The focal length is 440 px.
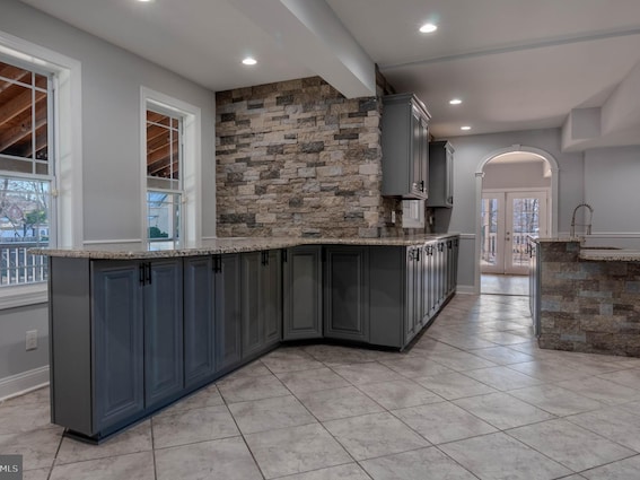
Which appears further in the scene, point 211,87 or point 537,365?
point 211,87

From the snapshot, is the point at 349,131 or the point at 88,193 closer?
the point at 88,193

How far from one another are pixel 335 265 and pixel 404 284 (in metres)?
0.62

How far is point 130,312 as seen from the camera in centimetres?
225

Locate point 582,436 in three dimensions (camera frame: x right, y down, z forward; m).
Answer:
(1.36, 1.02, 2.32)

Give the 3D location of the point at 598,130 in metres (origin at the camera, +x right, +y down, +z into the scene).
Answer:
(3.59, -1.41, 5.77)

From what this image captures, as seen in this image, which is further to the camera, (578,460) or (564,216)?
(564,216)

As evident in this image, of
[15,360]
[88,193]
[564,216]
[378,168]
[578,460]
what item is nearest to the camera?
[578,460]

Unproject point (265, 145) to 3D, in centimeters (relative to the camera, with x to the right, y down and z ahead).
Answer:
(-59, -103, 476)

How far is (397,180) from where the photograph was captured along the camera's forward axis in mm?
4403

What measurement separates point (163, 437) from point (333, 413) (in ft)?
3.08

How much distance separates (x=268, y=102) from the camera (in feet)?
15.5

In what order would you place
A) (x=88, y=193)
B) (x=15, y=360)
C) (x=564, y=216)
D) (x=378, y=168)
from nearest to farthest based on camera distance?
(x=15, y=360), (x=88, y=193), (x=378, y=168), (x=564, y=216)

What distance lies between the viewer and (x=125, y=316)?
2228 millimetres

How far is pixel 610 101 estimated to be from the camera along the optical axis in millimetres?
5315

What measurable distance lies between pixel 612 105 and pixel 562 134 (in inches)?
55.5

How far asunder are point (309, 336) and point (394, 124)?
7.33 ft

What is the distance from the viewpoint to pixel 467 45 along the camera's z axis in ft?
12.7

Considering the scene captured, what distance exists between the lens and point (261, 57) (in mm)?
3953

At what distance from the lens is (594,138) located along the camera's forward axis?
5.83 meters

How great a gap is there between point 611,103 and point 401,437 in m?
4.99

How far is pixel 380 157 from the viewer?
4.38m

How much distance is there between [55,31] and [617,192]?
7104 mm
